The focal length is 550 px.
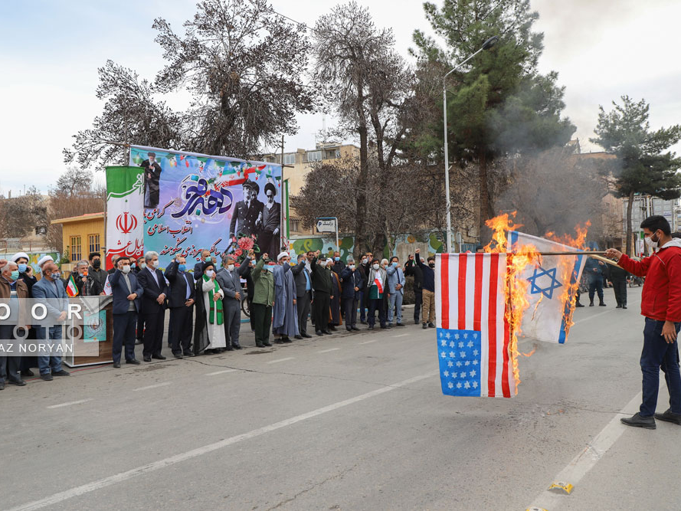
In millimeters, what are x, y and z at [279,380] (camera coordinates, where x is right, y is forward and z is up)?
(-874, 7928, -1800)

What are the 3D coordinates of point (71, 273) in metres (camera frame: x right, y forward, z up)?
(-5.17, 10.47, -0.35)

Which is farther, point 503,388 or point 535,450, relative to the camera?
point 503,388

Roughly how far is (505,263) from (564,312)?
1.24 meters

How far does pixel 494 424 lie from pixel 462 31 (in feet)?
71.2

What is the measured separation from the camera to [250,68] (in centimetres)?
1916

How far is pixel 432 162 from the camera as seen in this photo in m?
28.3

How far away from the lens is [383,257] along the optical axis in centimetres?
2971

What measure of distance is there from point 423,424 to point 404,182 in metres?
20.9

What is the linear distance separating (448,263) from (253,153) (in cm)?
1550

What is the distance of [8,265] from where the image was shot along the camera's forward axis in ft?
27.5

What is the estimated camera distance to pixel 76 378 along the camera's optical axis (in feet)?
28.0

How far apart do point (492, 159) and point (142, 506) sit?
24.8 meters

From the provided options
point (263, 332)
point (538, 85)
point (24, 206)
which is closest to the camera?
point (263, 332)

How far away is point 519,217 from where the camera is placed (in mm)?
29820

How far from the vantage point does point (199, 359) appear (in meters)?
10.1

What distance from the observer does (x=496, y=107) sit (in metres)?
22.9

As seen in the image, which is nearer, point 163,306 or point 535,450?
point 535,450

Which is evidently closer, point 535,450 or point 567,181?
point 535,450

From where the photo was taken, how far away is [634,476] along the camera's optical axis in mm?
4179

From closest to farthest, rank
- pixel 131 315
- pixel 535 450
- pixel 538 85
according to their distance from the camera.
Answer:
pixel 535 450
pixel 131 315
pixel 538 85

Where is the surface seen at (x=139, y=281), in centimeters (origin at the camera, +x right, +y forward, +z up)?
(-368, 998, -48)

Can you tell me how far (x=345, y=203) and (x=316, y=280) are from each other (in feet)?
43.4
